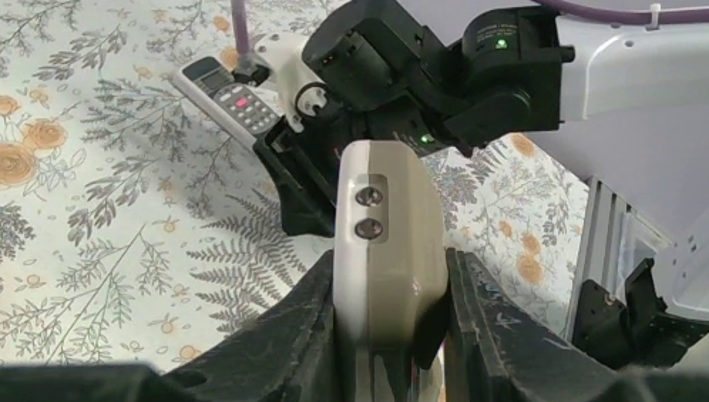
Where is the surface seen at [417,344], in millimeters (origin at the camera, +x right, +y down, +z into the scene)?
(12, 26, 112)

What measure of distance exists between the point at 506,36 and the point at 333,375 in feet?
1.084

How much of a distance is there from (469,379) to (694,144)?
857 mm

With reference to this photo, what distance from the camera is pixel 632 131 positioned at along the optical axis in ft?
2.736

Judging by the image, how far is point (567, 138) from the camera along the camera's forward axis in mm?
878

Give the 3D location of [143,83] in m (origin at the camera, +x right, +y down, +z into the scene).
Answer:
(-0.198, -0.111, 0.596)

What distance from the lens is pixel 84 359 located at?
1.436ft

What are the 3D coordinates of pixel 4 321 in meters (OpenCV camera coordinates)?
(-0.231, 0.080, 0.429)

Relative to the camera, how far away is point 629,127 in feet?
2.728

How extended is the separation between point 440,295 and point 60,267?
42.0 cm

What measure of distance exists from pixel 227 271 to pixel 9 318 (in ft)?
0.515

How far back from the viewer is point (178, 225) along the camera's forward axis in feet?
1.735

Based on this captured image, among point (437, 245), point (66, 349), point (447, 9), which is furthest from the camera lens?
point (447, 9)

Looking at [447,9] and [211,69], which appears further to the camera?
[447,9]

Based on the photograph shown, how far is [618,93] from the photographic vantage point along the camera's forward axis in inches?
14.85

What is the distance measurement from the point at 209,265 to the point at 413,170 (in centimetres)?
42.3

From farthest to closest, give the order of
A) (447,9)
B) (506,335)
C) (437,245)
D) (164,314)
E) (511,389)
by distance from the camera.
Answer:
(447,9)
(164,314)
(437,245)
(506,335)
(511,389)

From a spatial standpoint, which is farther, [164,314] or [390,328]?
[164,314]

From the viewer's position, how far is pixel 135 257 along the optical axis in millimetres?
497

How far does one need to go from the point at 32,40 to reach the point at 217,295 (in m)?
0.285

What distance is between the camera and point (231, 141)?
1.981 feet

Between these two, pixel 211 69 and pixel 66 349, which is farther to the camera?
pixel 211 69

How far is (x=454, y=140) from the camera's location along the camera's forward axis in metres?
0.425
